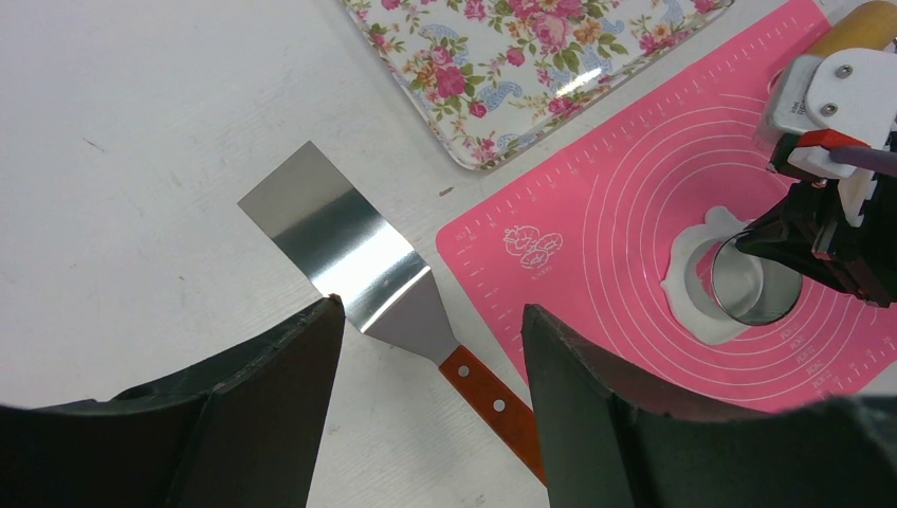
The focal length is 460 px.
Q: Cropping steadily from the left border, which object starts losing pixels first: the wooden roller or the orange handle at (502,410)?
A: the orange handle
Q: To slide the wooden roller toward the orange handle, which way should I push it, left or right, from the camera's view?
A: left
